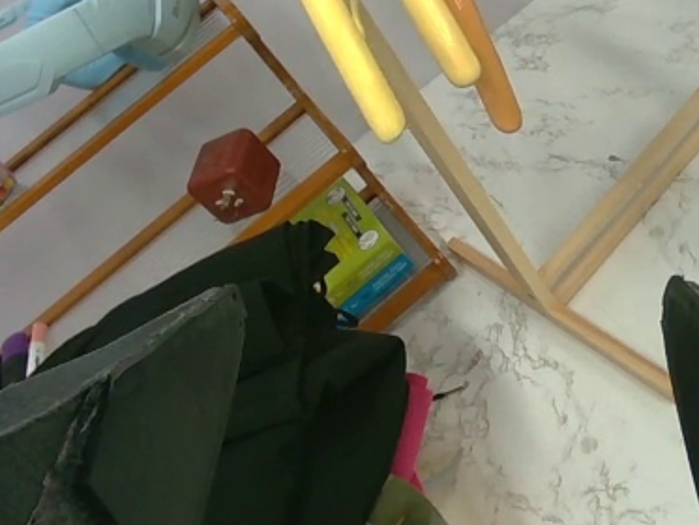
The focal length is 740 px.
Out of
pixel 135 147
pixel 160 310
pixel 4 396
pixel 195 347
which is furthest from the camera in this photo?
pixel 135 147

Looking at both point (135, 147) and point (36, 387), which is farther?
point (135, 147)

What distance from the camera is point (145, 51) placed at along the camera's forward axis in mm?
593

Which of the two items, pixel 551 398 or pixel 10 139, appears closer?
pixel 551 398

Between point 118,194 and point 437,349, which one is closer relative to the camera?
point 437,349

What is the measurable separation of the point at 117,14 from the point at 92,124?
0.146m

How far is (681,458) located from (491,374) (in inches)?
6.94

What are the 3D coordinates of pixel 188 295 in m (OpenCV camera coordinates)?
(-0.102, 0.020, 0.496)

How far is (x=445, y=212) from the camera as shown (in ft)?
2.531

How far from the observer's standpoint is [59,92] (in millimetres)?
703

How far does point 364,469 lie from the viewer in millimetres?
424

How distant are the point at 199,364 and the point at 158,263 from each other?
25.91 inches

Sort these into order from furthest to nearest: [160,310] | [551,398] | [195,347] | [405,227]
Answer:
[405,227] > [551,398] > [160,310] > [195,347]

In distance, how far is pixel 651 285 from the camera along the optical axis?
22.80 inches

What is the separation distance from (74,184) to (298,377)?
0.586 m

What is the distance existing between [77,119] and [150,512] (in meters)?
0.631

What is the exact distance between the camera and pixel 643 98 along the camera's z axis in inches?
27.64

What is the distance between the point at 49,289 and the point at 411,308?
49.2cm

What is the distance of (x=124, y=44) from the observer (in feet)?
1.857

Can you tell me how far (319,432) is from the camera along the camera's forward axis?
420 millimetres

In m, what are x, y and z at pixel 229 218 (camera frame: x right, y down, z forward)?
(-0.107, -0.041, 0.692)

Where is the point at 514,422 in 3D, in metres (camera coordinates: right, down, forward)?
(0.133, 0.128, 0.585)

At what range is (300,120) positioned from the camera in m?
0.740
